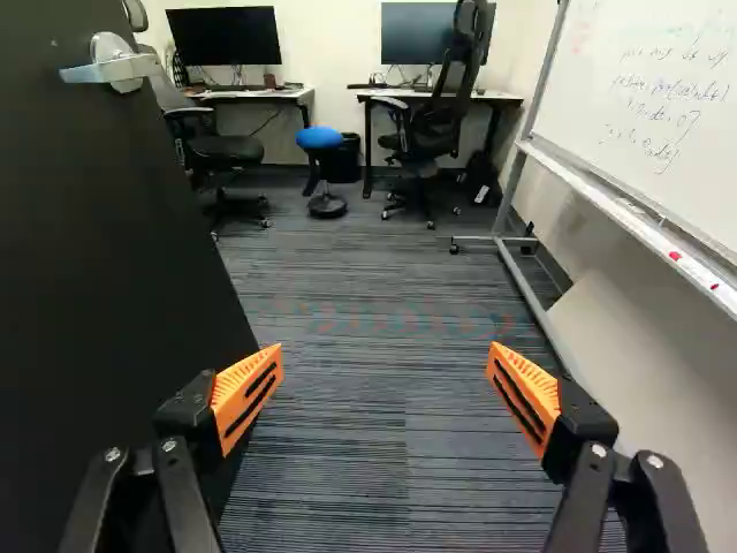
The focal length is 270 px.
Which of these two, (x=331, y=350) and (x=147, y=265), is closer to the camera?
(x=147, y=265)

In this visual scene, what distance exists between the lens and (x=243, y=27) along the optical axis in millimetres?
2020

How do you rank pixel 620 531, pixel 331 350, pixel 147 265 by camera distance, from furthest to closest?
pixel 331 350 > pixel 620 531 > pixel 147 265

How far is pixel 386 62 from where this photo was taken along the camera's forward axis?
2096 millimetres

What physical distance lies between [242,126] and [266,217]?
121.7 centimetres

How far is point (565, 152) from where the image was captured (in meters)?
1.077

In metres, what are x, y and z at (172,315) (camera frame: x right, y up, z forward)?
(-0.411, -0.053, 0.542)

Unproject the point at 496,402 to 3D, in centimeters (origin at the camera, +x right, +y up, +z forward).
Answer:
(44.9, -43.5, 103.8)

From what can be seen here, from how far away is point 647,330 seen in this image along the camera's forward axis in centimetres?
83.9

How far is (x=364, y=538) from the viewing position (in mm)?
740

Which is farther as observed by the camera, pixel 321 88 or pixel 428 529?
pixel 321 88

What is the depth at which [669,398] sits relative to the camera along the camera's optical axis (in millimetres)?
745

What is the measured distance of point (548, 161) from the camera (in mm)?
1125

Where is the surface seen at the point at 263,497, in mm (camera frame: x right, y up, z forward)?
(-344, -622, 806)

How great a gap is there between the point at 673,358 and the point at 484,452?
61.0 cm

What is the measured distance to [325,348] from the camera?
4.005 ft

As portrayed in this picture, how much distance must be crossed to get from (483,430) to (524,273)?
40.73 inches

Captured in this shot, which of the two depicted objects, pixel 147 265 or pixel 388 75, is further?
pixel 388 75

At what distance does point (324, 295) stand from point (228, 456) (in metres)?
0.837

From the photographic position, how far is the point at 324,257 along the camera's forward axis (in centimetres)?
175.9

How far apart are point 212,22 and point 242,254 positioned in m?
1.800

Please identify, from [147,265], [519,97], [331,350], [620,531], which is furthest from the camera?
[519,97]

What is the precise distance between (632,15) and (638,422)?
1.220 meters
